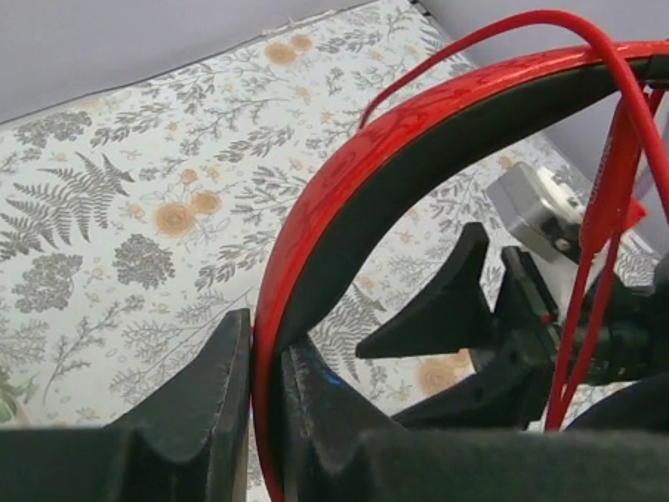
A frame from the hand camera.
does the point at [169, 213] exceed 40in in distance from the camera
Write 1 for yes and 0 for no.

0

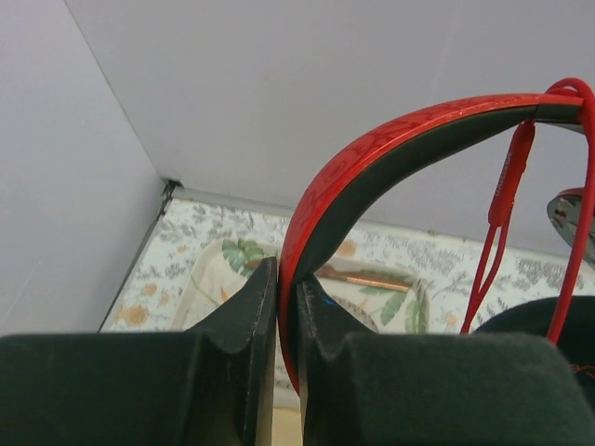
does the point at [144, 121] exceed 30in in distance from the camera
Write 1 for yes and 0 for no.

0

